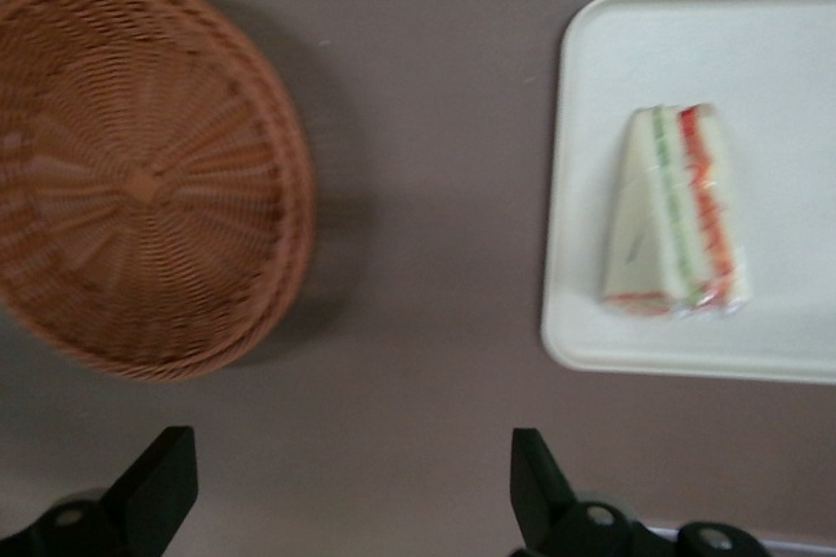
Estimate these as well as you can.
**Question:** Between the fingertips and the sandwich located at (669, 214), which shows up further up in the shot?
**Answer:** The sandwich located at (669, 214)

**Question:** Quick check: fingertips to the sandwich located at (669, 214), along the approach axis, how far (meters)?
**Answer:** 0.19 meters

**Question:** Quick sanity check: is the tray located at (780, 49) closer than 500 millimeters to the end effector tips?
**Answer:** Yes

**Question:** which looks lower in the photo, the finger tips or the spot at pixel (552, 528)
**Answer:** The spot at pixel (552, 528)

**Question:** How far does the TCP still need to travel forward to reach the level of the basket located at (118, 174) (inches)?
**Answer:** 11 inches

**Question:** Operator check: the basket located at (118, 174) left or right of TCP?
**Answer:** Left

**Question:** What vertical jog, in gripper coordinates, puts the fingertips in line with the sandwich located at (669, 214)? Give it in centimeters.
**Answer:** Up by 5 centimeters

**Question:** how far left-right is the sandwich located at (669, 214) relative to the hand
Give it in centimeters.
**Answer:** Right by 19 centimeters

